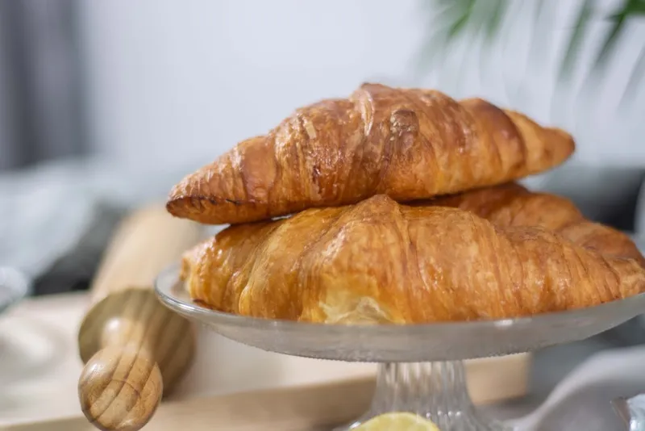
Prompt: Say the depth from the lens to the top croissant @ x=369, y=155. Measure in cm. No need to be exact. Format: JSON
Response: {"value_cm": 41}

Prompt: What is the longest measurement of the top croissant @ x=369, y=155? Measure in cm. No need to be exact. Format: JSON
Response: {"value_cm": 16}

